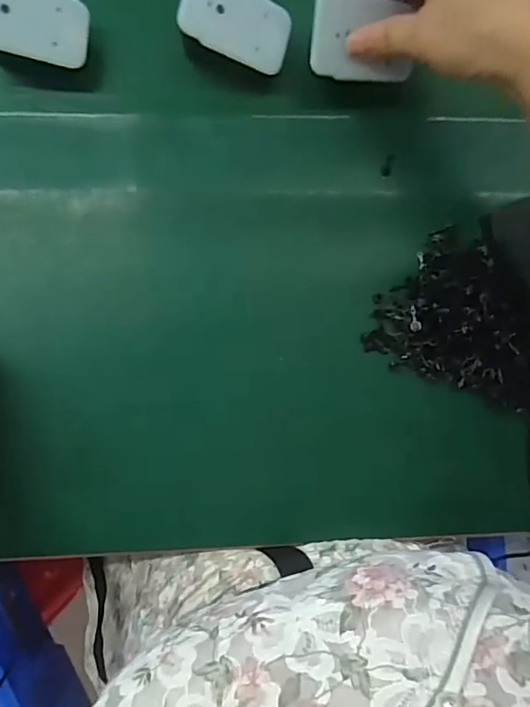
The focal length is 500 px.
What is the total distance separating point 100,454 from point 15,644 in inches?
9.66

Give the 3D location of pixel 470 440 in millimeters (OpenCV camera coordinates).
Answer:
(171, 73, 416)

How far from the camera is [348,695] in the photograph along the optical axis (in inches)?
7.84

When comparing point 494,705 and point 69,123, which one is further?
point 69,123

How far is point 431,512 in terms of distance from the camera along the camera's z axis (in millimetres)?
420

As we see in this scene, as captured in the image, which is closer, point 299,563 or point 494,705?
point 494,705

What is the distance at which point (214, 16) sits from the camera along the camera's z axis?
0.319 metres

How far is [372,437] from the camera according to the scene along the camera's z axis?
45.5 centimetres

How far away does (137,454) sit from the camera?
42.1 centimetres

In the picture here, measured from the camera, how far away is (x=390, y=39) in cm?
30.9

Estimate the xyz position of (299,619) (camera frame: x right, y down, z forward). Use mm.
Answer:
(15, 120, 220)

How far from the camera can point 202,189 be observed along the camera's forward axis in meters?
0.417

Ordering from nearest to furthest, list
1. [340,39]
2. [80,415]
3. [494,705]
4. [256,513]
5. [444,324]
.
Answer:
[494,705]
[340,39]
[444,324]
[80,415]
[256,513]

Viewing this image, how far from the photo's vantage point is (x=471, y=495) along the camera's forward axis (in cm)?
40.7

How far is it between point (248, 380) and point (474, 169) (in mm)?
254

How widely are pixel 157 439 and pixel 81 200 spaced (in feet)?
0.656

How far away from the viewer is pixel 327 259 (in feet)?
1.493

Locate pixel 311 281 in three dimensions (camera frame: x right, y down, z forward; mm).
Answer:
(42, -64, 460)

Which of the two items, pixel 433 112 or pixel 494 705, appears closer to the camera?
pixel 494 705

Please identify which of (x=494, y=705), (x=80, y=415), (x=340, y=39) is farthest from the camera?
(x=80, y=415)

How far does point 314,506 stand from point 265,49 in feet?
1.167

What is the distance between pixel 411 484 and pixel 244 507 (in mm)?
149

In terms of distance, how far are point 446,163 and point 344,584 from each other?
331mm
